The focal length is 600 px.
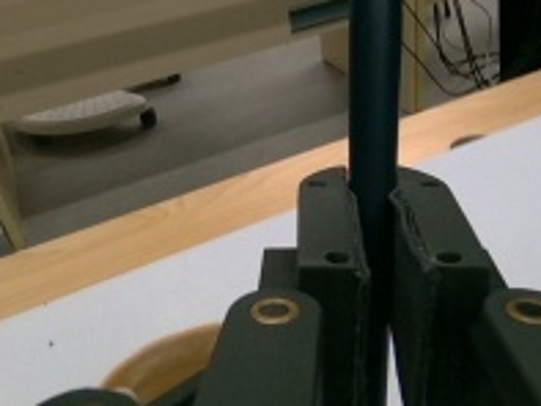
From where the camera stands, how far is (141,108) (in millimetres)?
1818

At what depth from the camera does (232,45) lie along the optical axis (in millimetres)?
1423

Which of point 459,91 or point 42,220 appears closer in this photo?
point 42,220

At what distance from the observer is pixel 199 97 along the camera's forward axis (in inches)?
78.96

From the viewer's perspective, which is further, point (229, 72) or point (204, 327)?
point (229, 72)

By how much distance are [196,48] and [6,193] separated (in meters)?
0.579

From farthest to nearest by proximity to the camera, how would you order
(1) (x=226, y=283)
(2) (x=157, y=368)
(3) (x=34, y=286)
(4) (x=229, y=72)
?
(4) (x=229, y=72) > (3) (x=34, y=286) > (1) (x=226, y=283) > (2) (x=157, y=368)

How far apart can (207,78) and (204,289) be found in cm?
184.5

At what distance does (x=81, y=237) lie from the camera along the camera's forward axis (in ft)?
1.491

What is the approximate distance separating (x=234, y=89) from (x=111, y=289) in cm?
171.0

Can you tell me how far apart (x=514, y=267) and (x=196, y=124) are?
5.130 ft

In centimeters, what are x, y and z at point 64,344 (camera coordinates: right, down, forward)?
(-11.3, 7.8, 34.0)

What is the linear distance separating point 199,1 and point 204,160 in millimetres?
465

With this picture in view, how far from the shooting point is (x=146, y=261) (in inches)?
16.52

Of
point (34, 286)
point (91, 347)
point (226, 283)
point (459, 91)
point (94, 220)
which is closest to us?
point (91, 347)

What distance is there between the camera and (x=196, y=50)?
1.391 meters

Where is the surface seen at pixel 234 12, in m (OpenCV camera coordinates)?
(-0.081, -0.445, 1.381)

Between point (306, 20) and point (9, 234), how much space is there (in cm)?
86.7

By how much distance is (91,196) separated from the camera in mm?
1582

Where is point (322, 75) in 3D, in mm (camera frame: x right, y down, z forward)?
(180, -437, 2020)

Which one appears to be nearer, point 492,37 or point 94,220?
point 94,220

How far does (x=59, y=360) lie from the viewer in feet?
1.084

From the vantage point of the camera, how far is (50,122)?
1743mm
